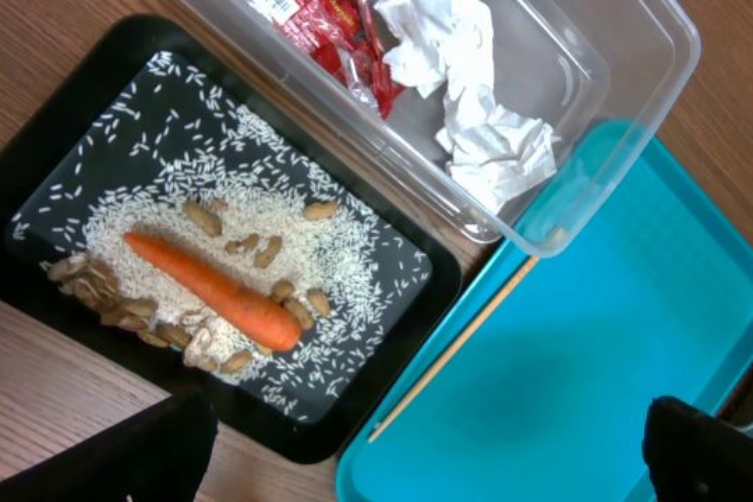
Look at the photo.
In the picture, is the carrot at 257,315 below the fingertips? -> No.
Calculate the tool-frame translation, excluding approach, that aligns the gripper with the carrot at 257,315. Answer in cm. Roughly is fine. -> Shift 12 centimeters left and 10 centimeters down.
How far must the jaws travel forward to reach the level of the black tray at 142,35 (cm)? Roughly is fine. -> 24 centimeters or so.
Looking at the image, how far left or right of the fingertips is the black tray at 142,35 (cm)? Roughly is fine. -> For the black tray at 142,35: 18 centimeters left.
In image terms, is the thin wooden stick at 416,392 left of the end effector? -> yes
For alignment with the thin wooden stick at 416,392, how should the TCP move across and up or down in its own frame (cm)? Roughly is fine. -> Go 1 centimeter left and 20 centimeters down.
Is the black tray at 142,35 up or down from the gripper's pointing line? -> The gripper should go up.
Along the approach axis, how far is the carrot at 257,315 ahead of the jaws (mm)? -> Approx. 185 millimeters.
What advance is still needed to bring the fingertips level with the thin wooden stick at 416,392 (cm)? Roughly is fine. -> 21 centimeters.
